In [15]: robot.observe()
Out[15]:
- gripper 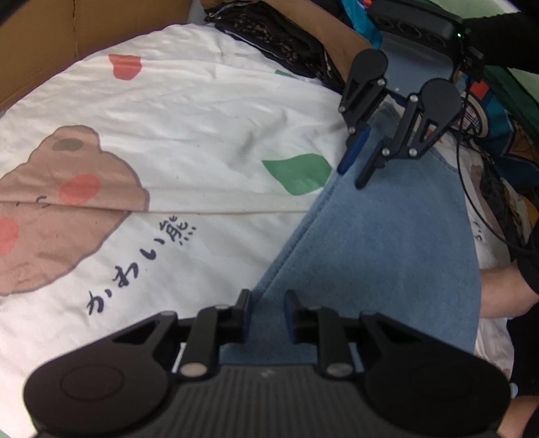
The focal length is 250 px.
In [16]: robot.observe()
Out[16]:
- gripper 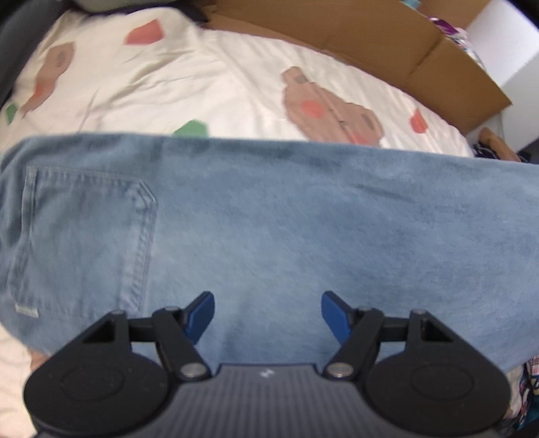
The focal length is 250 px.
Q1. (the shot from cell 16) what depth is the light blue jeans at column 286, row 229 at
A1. Depth: 0.230 metres.

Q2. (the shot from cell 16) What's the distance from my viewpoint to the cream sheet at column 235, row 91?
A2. The cream sheet at column 235, row 91 sits about 0.291 metres away.

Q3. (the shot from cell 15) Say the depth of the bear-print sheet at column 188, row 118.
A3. Roughly 0.221 metres from the viewpoint.

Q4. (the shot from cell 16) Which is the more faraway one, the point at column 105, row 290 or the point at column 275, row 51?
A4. That would be the point at column 275, row 51.

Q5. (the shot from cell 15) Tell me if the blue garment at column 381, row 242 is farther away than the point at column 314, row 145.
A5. no

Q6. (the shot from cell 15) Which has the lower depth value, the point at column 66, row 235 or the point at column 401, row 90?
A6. The point at column 66, row 235, by the look of it.

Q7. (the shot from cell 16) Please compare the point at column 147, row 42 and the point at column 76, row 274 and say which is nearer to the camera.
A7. The point at column 76, row 274 is nearer.

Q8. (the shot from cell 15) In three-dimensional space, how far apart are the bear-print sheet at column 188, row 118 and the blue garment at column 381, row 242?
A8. Close to 0.221 metres.

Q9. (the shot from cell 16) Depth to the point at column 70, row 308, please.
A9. Around 0.160 metres.

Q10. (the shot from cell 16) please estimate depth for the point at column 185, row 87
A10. Its depth is about 0.271 metres.

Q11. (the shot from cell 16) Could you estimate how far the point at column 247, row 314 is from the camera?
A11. 0.202 metres, roughly.

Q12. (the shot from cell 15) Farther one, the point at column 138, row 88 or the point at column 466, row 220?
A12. I'd go with the point at column 466, row 220.

